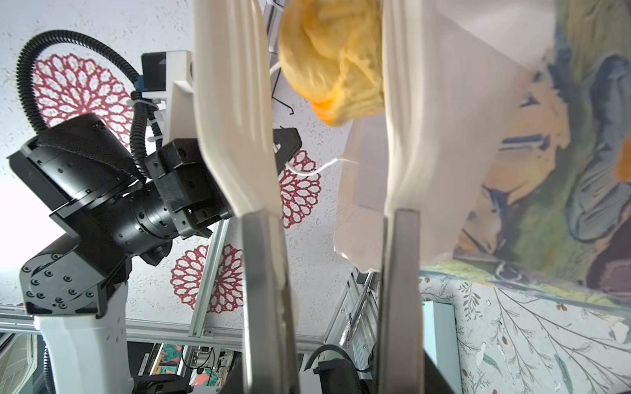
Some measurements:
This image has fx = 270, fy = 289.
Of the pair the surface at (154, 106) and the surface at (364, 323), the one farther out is the surface at (364, 323).
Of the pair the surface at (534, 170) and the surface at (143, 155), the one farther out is the surface at (143, 155).
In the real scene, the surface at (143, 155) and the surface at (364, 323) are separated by 56.1 centimetres, point to point.
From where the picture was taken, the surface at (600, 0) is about 7.6 centimetres away.
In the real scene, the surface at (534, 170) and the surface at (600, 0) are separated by 5.9 centimetres, point to point.
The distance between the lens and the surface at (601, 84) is 7.7 centimetres.
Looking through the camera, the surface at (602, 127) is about 7.9 centimetres away.
